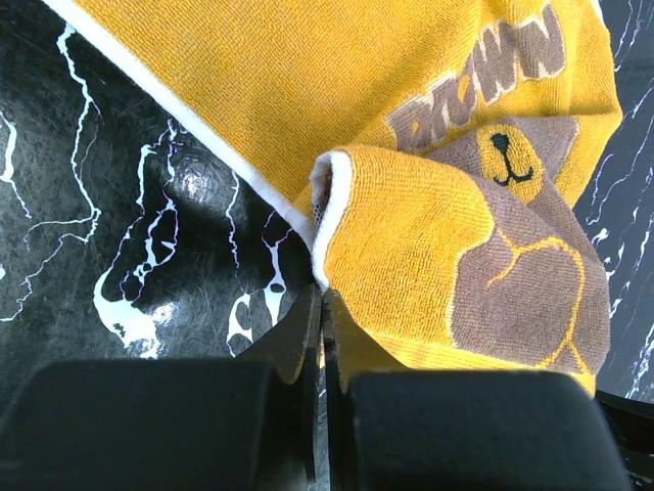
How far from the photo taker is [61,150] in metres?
0.132

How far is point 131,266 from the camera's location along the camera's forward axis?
15.2 centimetres

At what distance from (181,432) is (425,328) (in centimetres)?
14.1

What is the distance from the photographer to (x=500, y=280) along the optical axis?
0.172 metres

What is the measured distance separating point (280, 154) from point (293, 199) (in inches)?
0.79

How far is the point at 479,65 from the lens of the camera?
0.203 meters

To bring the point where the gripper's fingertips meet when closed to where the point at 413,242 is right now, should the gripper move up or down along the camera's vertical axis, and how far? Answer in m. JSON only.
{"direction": "up", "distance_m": 0.022}

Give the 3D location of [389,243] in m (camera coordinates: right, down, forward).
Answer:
(0.024, -0.002, 0.154)

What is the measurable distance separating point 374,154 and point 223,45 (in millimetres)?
70

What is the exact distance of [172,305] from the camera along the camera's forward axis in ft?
0.537

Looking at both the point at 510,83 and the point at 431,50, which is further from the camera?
the point at 510,83

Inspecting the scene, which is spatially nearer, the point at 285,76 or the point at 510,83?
the point at 285,76

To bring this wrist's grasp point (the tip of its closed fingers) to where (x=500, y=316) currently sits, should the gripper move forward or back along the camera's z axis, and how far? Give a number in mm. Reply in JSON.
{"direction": "forward", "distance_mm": 21}

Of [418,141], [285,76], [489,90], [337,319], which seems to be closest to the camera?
[337,319]

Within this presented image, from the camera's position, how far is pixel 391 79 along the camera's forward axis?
0.585ft

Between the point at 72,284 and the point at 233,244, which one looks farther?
the point at 233,244

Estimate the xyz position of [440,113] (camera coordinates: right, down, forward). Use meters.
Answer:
(0.054, -0.066, 0.192)

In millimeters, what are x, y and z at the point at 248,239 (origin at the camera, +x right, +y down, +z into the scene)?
(-34, -4, 172)

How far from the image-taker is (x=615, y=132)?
0.949 feet

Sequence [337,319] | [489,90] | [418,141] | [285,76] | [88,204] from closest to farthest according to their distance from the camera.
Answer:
[337,319]
[88,204]
[285,76]
[418,141]
[489,90]

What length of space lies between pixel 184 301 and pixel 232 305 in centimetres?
2.1

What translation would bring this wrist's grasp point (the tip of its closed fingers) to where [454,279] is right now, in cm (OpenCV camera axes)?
(5.4, -0.7, 1.4)

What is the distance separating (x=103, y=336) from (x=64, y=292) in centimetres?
2.3

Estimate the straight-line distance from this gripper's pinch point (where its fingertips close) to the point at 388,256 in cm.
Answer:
3.1

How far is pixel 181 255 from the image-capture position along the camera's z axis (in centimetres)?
16.0

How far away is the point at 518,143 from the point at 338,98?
0.308 ft

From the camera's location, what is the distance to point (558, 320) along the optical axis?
0.579 ft
